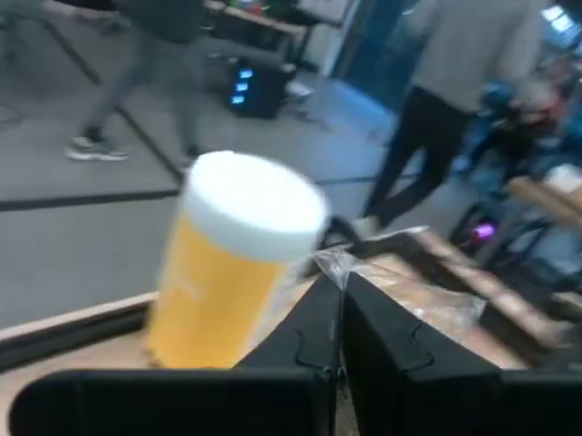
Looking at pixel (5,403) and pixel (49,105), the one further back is pixel (49,105).
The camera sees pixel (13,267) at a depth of 1.44 metres.
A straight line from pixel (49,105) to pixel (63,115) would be 0.13 metres long.
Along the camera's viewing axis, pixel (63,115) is 2.46 metres out.
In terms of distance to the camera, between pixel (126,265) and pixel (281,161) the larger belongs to pixel (281,161).
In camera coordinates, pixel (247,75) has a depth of 3.34 metres.
